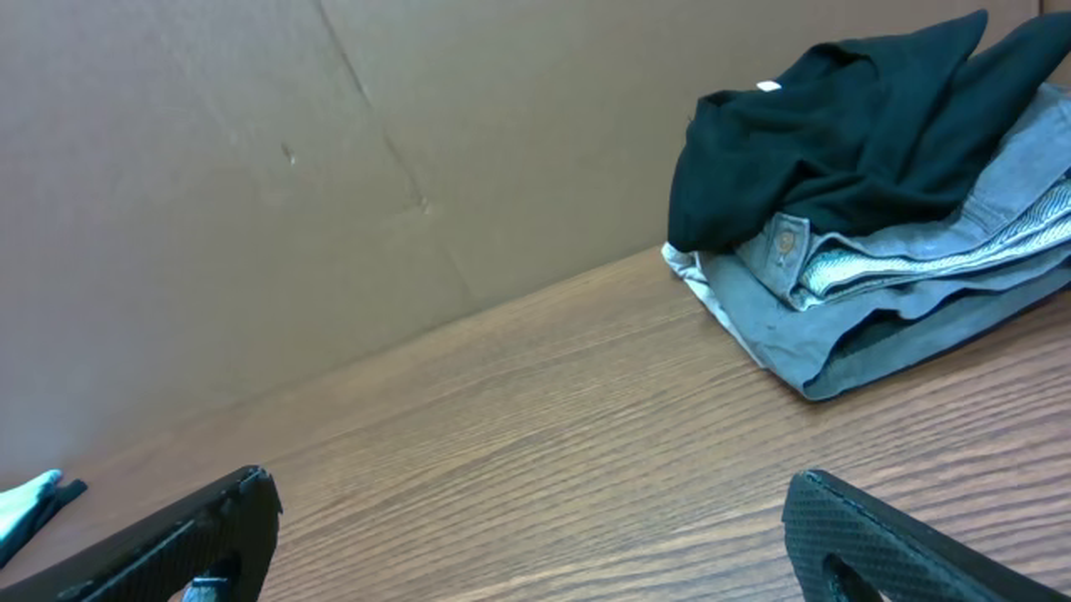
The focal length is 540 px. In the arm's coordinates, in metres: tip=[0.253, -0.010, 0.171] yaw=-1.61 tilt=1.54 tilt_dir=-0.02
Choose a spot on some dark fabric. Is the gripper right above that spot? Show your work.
Dark fabric: pixel (857, 149)
Where the gripper would land: below the image
Offset right in the image ≈ 0.202 m
Offset up in the image ≈ 0.303 m
Image right, in the arm's axes = (cos(yaw), sin(yaw)) = (cos(-1.61), sin(-1.61)) = (-0.039, -0.999)
Image up, in the arm's axes = (-sin(yaw), cos(yaw)) = (0.999, -0.039)
Move = offset right × image right + offset up × image up = 0.202 × (-0.039, -0.999) + 0.303 × (0.999, -0.039) = (0.295, -0.214) m
New position = tip + move = (0.253, -0.010) + (0.295, -0.214) = (0.548, -0.224) m
Distance to move = √(0.295² + (-0.214)²) = 0.364 m
Lined up (within 0.02 m)? 0.364 ≥ 0.02, so no
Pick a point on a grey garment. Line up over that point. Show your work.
Grey garment: pixel (794, 258)
Where the gripper would land: below the image
Offset right in the image ≈ 0.132 m
Offset up in the image ≈ 0.253 m
Image right, in the arm's axes = (cos(yaw), sin(yaw)) = (cos(-1.61), sin(-1.61)) = (-0.039, -0.999)
Image up, in the arm's axes = (-sin(yaw), cos(yaw)) = (0.999, -0.039)
Move = offset right × image right + offset up × image up = 0.132 × (-0.039, -0.999) + 0.253 × (0.999, -0.039) = (0.248, -0.142) m
New position = tip + move = (0.253, -0.010) + (0.248, -0.142) = (0.501, -0.152) m
Distance to move = √(0.248² + (-0.142)²) = 0.286 m
Lined up to begin with (within 0.02 m)? 0.286 ≥ 0.02, so no
